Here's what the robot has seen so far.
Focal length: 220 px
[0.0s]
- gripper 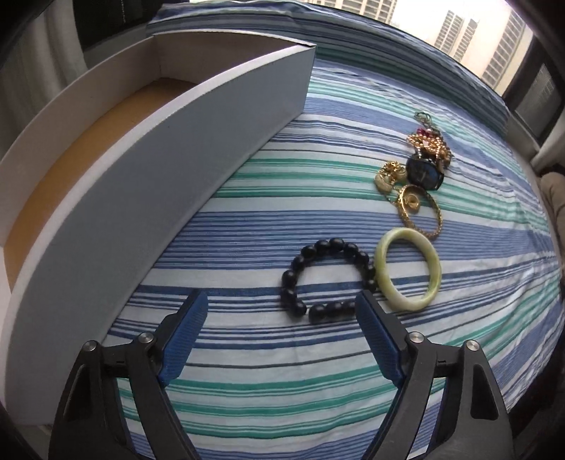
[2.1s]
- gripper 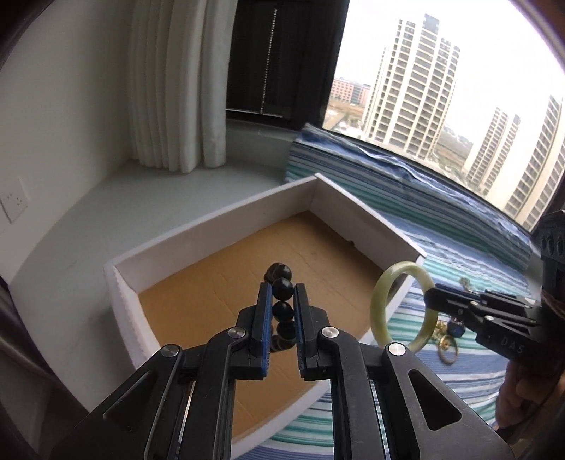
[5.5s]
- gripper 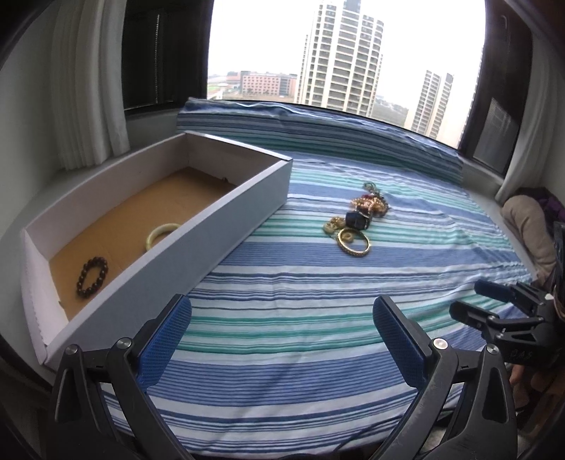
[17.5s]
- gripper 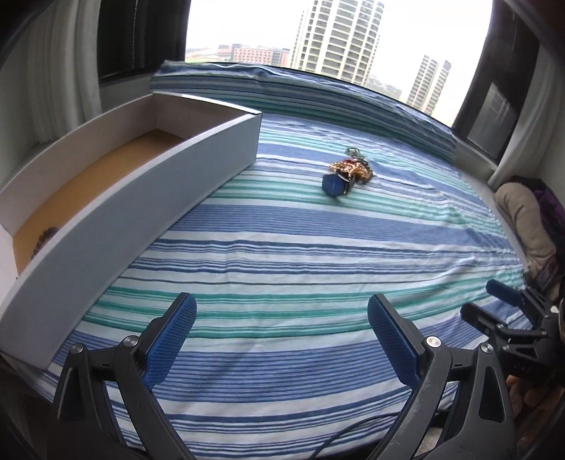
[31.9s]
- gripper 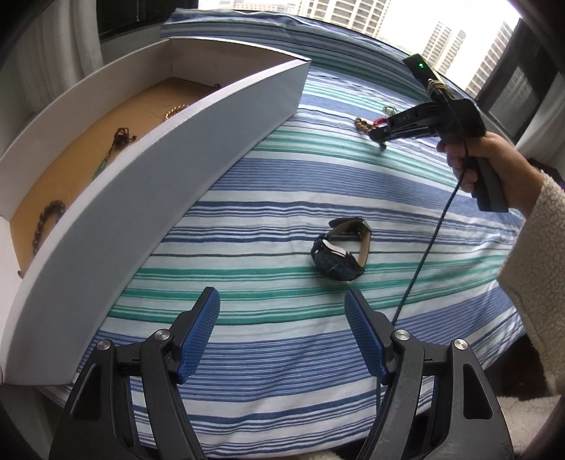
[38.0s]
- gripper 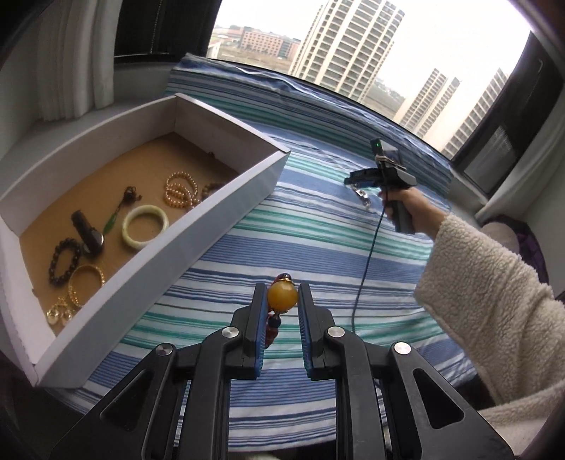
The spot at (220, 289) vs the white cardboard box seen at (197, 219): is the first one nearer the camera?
no
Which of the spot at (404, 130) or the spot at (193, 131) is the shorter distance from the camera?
the spot at (193, 131)
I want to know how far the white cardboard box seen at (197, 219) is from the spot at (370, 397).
223 millimetres
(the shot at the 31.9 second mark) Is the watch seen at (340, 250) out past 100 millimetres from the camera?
yes
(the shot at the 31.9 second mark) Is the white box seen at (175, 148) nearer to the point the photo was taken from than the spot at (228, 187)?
yes
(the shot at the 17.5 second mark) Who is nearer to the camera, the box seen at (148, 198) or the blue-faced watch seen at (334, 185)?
the box
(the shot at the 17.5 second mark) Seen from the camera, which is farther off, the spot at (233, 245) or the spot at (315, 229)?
the spot at (315, 229)
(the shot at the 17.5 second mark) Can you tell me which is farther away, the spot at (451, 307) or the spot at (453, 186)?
the spot at (453, 186)
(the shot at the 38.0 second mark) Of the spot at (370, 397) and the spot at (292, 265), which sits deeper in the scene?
the spot at (292, 265)
